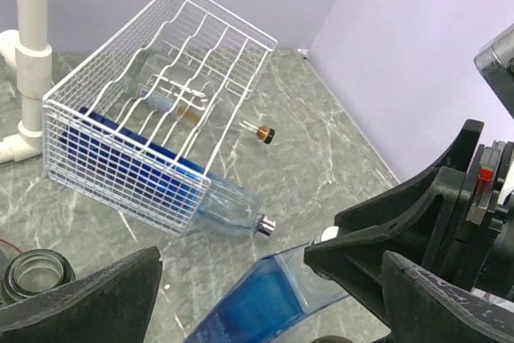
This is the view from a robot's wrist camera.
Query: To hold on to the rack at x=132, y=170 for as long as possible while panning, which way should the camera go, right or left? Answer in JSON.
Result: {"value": "left"}
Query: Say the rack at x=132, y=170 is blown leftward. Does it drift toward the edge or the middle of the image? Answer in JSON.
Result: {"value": "the edge"}
